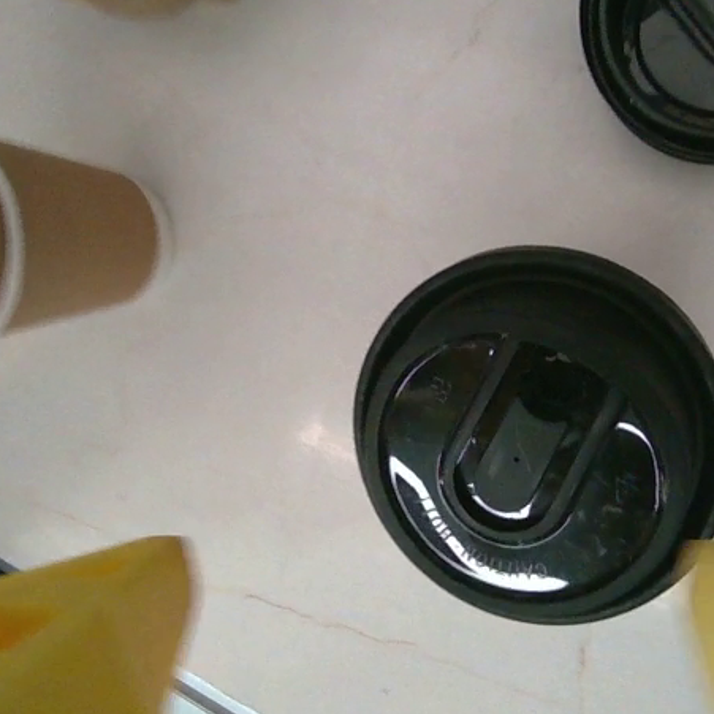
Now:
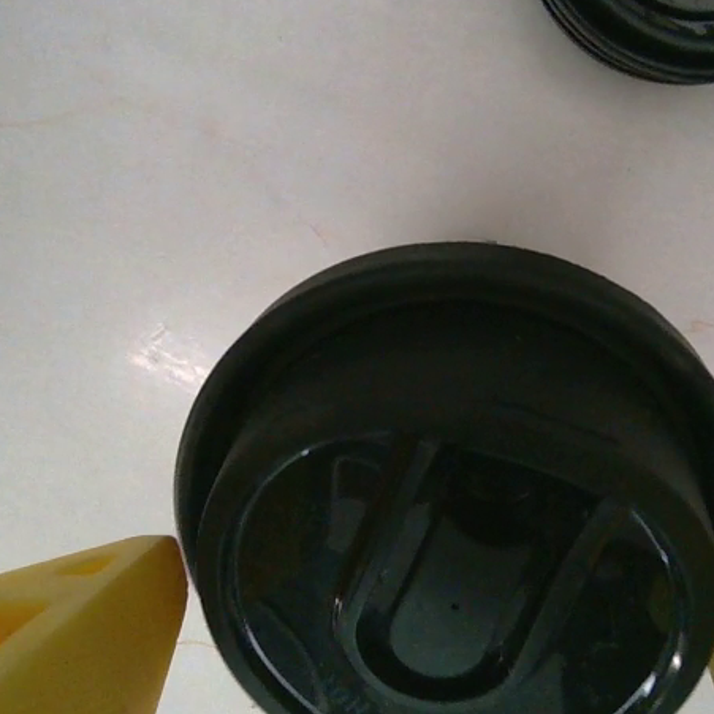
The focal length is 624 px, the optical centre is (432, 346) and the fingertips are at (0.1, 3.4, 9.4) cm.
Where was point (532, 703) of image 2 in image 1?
[561, 548]
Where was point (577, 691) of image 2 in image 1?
[590, 542]
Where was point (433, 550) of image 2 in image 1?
[507, 420]
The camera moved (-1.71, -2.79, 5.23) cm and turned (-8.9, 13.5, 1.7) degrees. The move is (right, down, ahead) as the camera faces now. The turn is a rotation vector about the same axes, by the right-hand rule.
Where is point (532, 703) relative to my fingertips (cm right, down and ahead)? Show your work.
In image 1: (561, 548)
Lens distortion: small
Corrected for the turn = (561, 548) rotated by (8.9, -13.5, -1.7) degrees = (414, 440)
Parallax in y = 440 - 703 = -263 px
Pixels from centre = 440 - 346 = 94 px
Depth = (focal length * move down - pixels from centre * move ahead) / parallax = (624 * (-2.79) - 94 * 5.23) / (-263) = (-1740.96 - 491.62) / (-263) = -2232.58 / (-263) = 8.5 cm
Right of the camera = (x - centre x) * depth / focal length = (532 - 432) * 8.5 / 624 = 1.4 cm
Down from the camera = (y - centre y) * depth / focal length = (703 - 346) * 8.5 / 624 = 4.9 cm
Offset = (right, down, depth) - fingertips = (1.4, 4.9, 8.5) - (0.1, 3.4, 9.4) = (1.3, 1.5, -0.9) cm
Between the fingers? yes
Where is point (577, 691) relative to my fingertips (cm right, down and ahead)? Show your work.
In image 1: (590, 542)
Lens distortion: small
Corrected for the turn = (590, 542) rotated by (8.9, -13.5, -1.7) degrees = (441, 433)
Parallax in y = 433 - 691 = -258 px
Pixels from centre = 433 - 346 = 87 px
Depth = (focal length * move down - pixels from centre * move ahead) / parallax = (624 * (-2.79) - 87 * 5.23) / (-258) = (-1740.96 - 455.01) / (-258) = -2195.97 / (-258) = 8.5 cm
Right of the camera = (x - centre x) * depth / focal length = (577 - 432) * 8.5 / 624 = 2.0 cm
Down from the camera = (y - centre y) * depth / focal length = (691 - 346) * 8.5 / 624 = 4.7 cm
Offset = (right, down, depth) - fingertips = (2.0, 4.7, 8.5) - (0.1, 3.4, 9.4) = (1.9, 1.3, -0.9) cm
Between the fingers? yes
